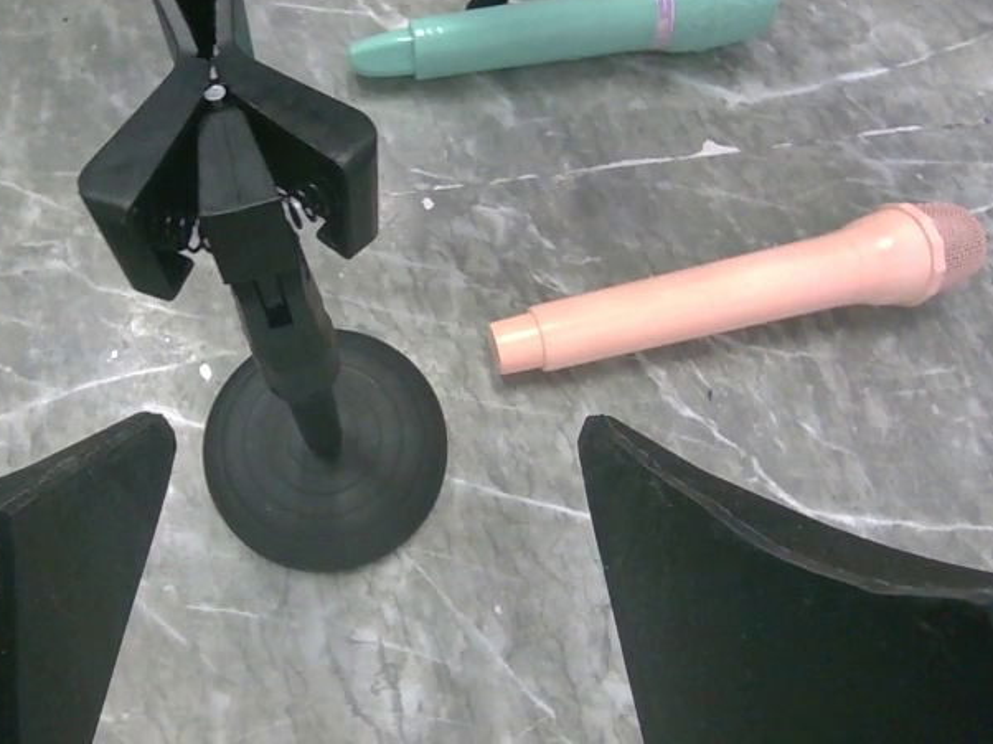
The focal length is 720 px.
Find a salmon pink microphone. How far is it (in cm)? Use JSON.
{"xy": [741, 291], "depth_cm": 32.5}
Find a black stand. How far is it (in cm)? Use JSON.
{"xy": [325, 472], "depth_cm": 31.2}
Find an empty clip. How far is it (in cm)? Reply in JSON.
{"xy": [220, 136], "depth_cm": 12.8}
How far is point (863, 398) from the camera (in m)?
0.34
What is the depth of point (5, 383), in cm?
33.9
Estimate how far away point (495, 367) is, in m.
0.34
